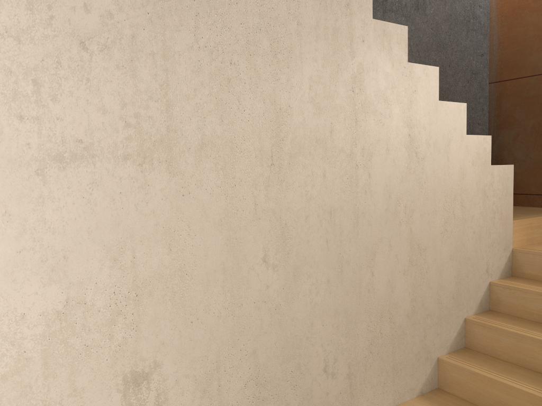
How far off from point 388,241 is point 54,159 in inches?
63.2

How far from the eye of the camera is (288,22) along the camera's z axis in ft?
6.53

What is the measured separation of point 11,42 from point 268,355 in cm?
151

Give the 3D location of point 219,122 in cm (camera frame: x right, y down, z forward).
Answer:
(-20, -32, 184)

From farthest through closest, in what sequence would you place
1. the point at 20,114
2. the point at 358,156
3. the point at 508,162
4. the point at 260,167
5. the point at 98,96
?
1. the point at 508,162
2. the point at 358,156
3. the point at 260,167
4. the point at 98,96
5. the point at 20,114

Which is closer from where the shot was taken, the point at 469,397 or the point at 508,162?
the point at 469,397

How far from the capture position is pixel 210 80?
181 centimetres

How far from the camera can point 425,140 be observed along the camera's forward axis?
252cm

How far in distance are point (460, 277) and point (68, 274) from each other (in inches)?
84.7

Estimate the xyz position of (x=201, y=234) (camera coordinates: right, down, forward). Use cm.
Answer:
(-27, 12, 182)

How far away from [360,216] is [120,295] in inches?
46.3

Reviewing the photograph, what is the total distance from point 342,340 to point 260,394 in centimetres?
49

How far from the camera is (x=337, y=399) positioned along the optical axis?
226 cm

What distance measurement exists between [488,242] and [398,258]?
0.80 metres

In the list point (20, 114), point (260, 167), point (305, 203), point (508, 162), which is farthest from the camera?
point (508, 162)

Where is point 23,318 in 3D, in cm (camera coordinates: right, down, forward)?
(-79, 37, 149)

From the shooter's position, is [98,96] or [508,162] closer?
[98,96]

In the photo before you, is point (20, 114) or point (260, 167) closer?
point (20, 114)

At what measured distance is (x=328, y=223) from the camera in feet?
7.12

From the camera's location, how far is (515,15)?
3.92 meters

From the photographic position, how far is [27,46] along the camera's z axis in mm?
1460

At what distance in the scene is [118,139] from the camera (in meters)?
1.63

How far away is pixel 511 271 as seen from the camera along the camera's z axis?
120 inches
